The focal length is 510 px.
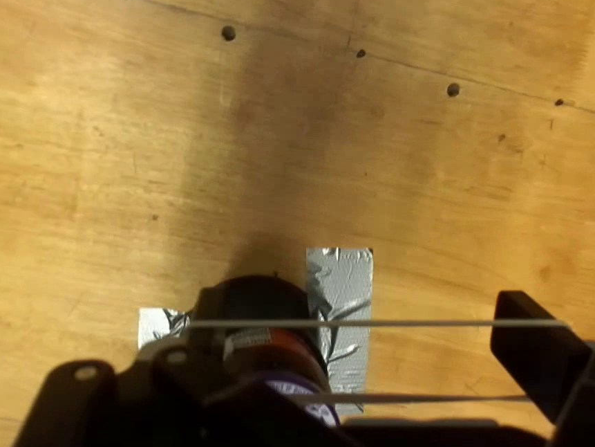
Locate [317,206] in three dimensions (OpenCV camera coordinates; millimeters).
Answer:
(14, -12, 355)

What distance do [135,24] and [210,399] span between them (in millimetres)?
297

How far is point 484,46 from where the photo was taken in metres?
0.360

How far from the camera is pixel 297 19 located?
34.0 centimetres

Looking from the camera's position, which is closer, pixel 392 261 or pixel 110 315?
pixel 110 315

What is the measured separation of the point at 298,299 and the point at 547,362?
22.6 cm

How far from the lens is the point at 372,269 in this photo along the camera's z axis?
1.195 feet

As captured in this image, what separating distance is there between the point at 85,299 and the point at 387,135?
0.775 feet

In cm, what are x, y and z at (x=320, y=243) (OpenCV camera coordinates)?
(1.6, 1.4, 35.8)

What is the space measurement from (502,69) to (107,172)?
27.9cm

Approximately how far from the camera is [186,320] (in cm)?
34.7

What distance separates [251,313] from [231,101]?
141mm

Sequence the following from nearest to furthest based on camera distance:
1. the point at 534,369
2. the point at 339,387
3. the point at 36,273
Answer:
the point at 534,369, the point at 36,273, the point at 339,387

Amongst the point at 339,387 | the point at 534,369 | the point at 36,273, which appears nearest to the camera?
the point at 534,369

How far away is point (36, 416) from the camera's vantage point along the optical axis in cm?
9.1

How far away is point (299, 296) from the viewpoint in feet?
1.159

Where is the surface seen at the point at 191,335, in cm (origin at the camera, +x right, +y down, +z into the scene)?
(-2.7, 2.8, 12.7)

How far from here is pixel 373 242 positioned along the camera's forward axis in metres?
0.363

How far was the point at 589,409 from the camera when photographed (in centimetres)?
9.4

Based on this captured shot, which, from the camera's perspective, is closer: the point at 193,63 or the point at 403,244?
the point at 193,63

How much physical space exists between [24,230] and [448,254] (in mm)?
294

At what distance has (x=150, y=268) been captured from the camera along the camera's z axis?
34.2 cm
